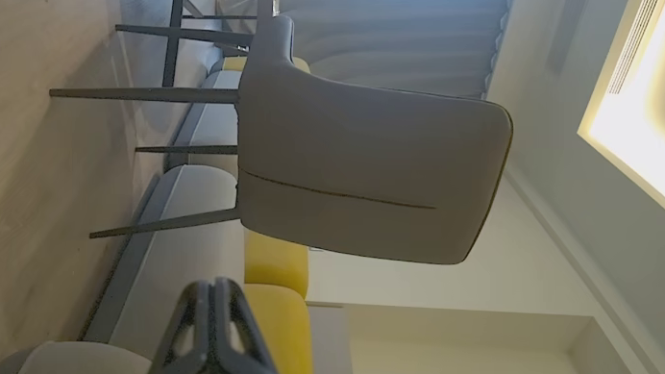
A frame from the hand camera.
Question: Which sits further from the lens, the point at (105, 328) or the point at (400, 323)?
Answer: The point at (400, 323)

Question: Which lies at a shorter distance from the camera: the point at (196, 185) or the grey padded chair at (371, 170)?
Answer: The grey padded chair at (371, 170)

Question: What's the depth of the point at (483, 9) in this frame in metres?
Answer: 3.66 metres

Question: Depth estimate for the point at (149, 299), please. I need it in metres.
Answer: 1.13 metres

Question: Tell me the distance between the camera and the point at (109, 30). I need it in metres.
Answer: 1.28 metres

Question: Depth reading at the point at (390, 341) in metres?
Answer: 2.85 metres

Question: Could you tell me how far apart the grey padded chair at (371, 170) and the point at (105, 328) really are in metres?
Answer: 0.72 metres

